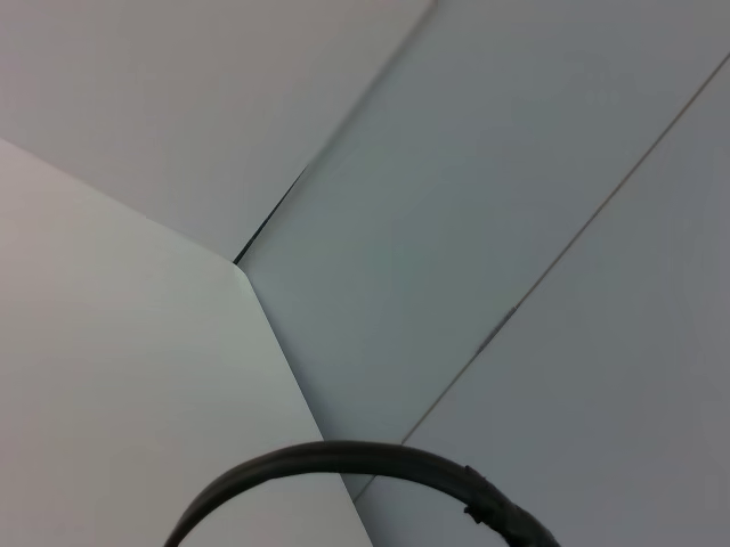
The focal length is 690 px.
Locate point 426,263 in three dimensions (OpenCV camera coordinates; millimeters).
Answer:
(49, -10, 627)

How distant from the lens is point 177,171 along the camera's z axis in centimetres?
76.9

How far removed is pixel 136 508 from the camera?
380 mm

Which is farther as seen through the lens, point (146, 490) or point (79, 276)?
point (79, 276)

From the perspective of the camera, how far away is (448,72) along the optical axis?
0.726 m

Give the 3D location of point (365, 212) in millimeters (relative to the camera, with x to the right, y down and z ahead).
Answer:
(-8, -66, 728)

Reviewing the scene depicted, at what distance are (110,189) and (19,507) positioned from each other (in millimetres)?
482

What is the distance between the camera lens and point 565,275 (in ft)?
1.686

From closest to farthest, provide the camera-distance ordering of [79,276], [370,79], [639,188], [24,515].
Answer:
[24,515]
[639,188]
[79,276]
[370,79]

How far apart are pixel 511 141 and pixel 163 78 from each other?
35.9 cm

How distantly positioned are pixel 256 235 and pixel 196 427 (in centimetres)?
40.1

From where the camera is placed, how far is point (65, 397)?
0.418m

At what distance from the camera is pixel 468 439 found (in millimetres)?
514

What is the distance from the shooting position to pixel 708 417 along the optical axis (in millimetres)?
399

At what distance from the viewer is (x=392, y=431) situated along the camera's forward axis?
1.876ft

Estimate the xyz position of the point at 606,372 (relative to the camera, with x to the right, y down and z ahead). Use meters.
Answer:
(0.154, 0.064, 0.458)

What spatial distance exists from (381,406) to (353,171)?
11.76 inches

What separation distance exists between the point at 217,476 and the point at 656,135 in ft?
1.285

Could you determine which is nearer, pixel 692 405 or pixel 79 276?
pixel 692 405

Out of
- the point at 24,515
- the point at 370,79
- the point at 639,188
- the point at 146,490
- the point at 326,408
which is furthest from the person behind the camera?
the point at 370,79

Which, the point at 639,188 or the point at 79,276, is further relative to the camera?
the point at 79,276

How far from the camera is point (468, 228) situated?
23.91 inches

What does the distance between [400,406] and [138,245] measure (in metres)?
0.316
